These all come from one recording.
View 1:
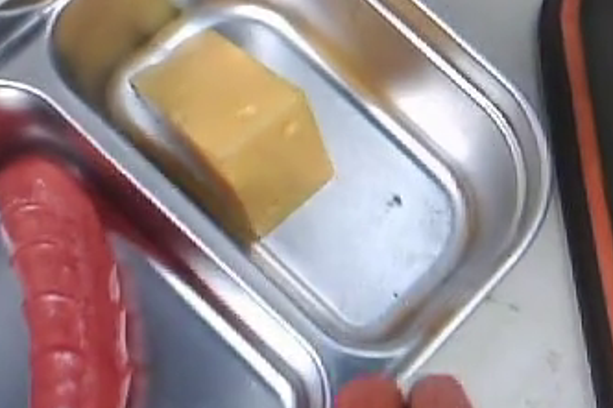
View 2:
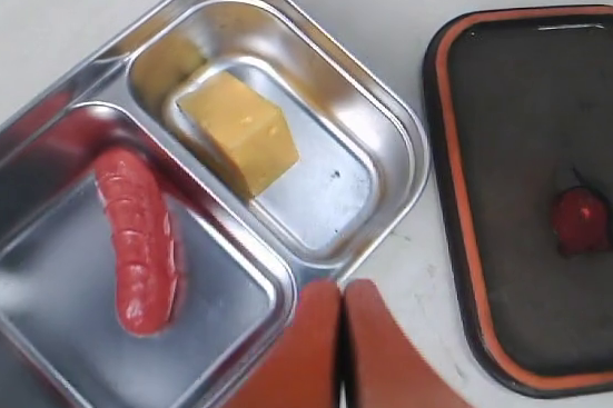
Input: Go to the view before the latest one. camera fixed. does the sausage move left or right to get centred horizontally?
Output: Right.
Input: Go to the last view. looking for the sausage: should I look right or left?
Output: Left.
